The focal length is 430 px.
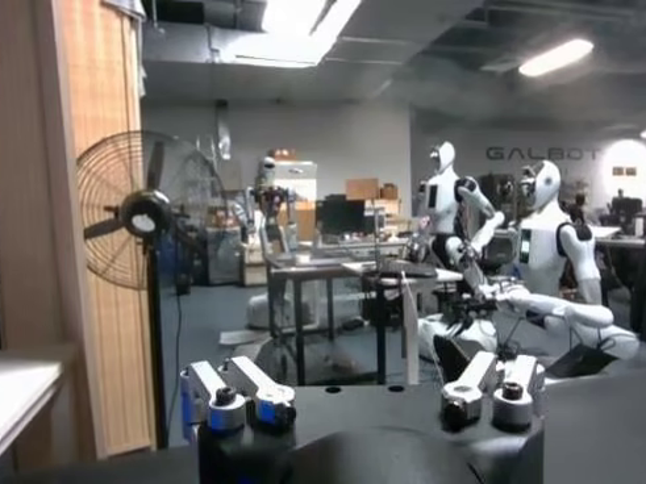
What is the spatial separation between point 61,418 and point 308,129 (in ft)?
22.25

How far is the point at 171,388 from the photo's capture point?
8.880 feet

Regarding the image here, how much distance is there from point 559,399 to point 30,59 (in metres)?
1.57

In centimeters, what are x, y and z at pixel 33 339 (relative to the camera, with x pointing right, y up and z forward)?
(-89.7, -30.4, 136.3)

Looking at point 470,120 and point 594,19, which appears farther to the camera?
point 470,120

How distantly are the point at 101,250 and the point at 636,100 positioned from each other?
8974mm

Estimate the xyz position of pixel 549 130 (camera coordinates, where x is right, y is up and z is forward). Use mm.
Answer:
(3920, 1923, 7305)

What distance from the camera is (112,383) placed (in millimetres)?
1709

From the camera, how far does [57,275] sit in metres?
1.33

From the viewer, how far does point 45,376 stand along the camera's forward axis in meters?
0.85

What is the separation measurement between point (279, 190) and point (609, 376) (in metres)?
3.72

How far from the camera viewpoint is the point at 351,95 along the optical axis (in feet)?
24.25

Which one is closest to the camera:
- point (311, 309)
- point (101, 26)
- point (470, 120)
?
point (101, 26)

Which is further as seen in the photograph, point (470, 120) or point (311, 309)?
point (470, 120)

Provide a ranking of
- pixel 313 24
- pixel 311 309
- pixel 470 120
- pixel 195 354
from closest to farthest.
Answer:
pixel 195 354, pixel 311 309, pixel 313 24, pixel 470 120

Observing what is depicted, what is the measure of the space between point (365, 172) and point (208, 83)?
2.90 metres

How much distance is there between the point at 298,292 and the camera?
242.8 centimetres

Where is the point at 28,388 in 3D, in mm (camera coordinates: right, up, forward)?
(-536, -267, 799)

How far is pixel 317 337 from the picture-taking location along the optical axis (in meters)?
3.71

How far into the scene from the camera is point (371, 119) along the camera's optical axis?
7.43 meters

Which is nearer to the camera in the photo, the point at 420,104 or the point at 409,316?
the point at 409,316

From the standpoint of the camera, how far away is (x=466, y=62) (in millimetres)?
7205

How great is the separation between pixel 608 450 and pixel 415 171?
713.0 cm
